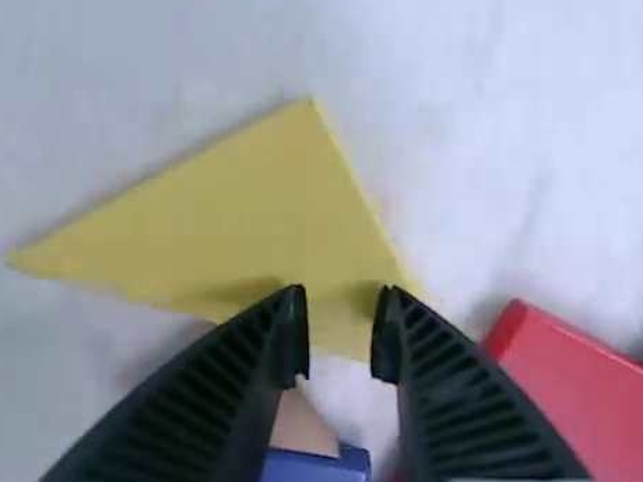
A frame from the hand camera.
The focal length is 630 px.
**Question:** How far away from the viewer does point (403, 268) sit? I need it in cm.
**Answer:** 15.0 centimeters.

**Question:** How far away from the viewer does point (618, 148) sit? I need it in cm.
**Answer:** 14.7 centimeters.

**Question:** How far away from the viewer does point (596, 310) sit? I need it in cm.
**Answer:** 15.5 centimeters.

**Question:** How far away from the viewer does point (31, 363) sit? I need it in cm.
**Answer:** 15.2 centimeters.

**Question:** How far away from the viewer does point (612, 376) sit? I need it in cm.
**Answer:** 15.5 centimeters.

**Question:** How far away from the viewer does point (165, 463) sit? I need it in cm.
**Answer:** 8.9 centimeters.

